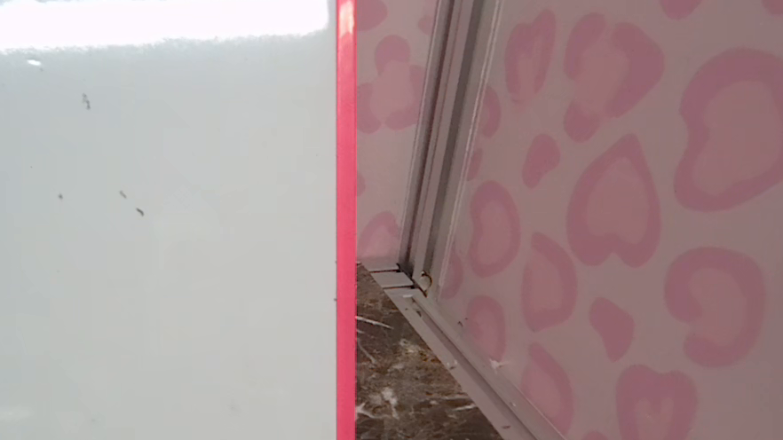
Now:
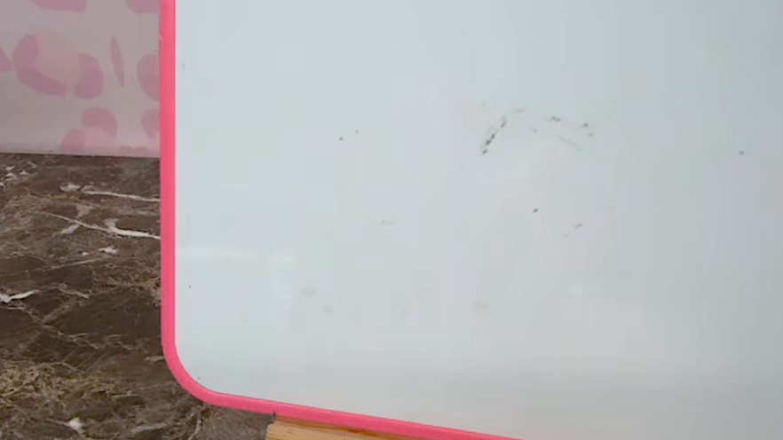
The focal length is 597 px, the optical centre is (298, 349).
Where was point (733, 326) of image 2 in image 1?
[125, 405]
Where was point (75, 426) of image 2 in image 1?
out of view
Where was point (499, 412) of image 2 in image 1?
out of view
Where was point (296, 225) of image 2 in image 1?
out of view
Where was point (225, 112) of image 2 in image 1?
out of view
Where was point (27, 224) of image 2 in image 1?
out of view
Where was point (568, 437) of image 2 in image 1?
out of view
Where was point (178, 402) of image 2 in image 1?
out of view
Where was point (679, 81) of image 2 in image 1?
out of view
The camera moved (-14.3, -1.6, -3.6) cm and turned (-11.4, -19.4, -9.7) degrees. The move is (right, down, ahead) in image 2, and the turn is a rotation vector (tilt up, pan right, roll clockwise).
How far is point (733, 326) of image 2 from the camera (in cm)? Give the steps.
Same point in image 1: (125, 405)
Lens distortion: small
Corrected for the turn = (125, 405) rotated by (11.4, 19.4, 9.7) degrees = (335, 273)
Shift in x = 335 − 733 = -398 px
Pixels from centre = 335 − 298 = 37 px
Depth = (focal length × move right − pixels from centre × move ahead) ÷ shift = (597 × (-14.3) − 37 × (-3.6)) ÷ (-398) = (-8537.1 − (-133.2)) ÷ (-398) = -8403.9 ÷ (-398) = 21.1 cm
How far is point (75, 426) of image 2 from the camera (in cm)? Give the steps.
Same point in image 1: out of view, so can't triangulate
Estimated depth ≈ 31.4 cm
